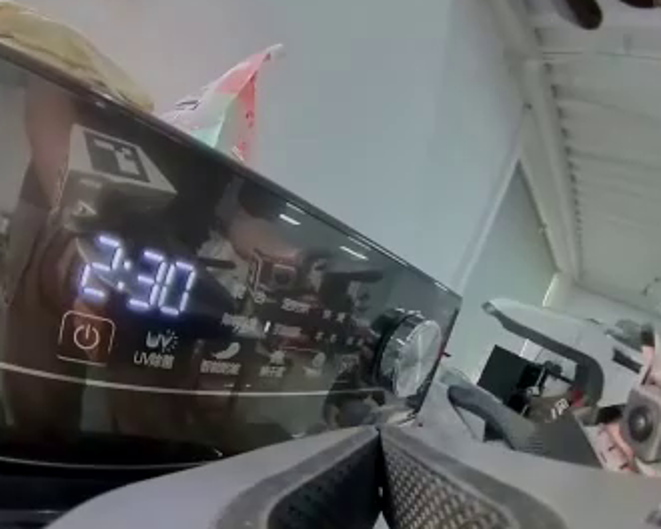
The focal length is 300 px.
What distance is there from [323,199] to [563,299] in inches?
207.69

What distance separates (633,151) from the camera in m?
1.581

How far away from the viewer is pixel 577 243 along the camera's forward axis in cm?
341.0

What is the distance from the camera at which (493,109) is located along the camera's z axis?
1.510 meters

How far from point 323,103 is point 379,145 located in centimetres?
29.4

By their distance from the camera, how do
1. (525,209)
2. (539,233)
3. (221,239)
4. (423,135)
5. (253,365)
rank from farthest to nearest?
(539,233)
(525,209)
(423,135)
(253,365)
(221,239)

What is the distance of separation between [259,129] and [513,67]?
170.3cm

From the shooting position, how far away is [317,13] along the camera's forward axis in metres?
0.821

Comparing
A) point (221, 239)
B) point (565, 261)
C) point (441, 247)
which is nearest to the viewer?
point (221, 239)

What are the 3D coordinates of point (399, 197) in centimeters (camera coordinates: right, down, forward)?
(29.7, -29.9, 128.7)

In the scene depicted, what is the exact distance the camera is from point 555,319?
0.497 ft

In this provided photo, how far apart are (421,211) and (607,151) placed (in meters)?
1.962

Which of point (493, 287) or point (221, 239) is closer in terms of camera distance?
point (221, 239)

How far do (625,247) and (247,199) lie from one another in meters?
4.608

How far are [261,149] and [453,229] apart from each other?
117.3 centimetres

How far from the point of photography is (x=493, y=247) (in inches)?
90.84

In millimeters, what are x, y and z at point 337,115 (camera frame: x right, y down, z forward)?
(14, -512, 990)

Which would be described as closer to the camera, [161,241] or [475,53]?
[161,241]

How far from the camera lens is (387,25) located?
3.169 ft

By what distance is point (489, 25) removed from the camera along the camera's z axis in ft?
4.171

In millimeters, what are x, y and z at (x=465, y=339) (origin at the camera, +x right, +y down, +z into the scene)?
(1234, 691, 2527)

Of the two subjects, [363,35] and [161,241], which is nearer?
[161,241]

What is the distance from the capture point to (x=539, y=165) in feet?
7.182
